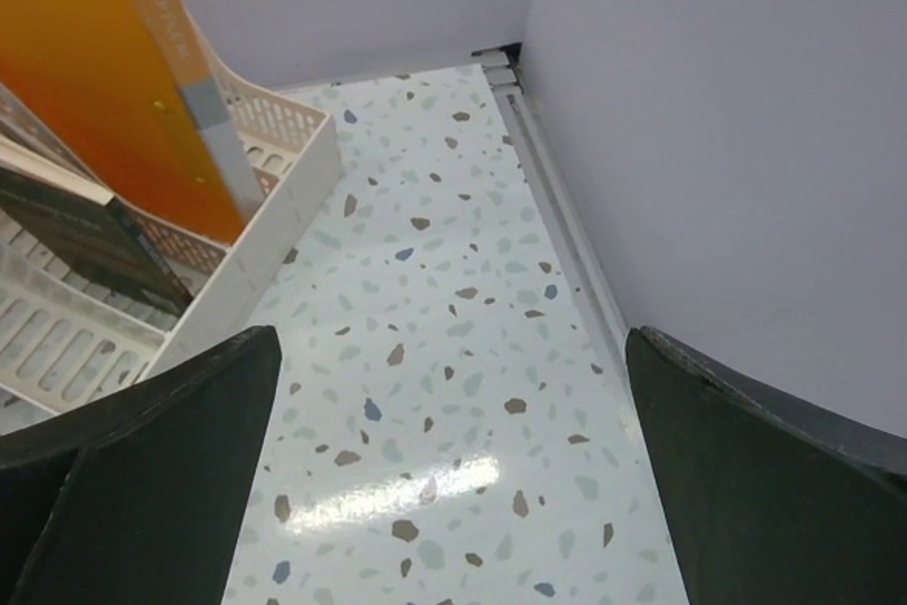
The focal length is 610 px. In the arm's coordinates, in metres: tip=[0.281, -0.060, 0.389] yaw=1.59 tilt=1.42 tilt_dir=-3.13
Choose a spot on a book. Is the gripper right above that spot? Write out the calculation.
Book: at (70, 16)
Going straight down, the gripper lands at: (437, 539)
Gap right in the image: about -0.215 m
Gap up in the image: about 0.235 m
Image right, in the arm's axes = (cos(yaw), sin(yaw)) = (cos(1.59), sin(1.59)) = (-0.019, 1.000)
Image up, in the arm's axes = (-sin(yaw), cos(yaw)) = (-1.000, -0.019)
Move = gap right * image right + gap up * image up = -0.215 * (-0.019, 1.000) + 0.235 * (-1.000, -0.019) = (-0.231, -0.219) m
Target = tip + move = (0.281, -0.060) + (-0.231, -0.219) = (0.050, -0.279) m
Length of the move = sqrt((-0.231)^2 + (-0.219)^2) = 0.318 m
Lined up (within 0.02 m)? 0.318 >= 0.02, so no
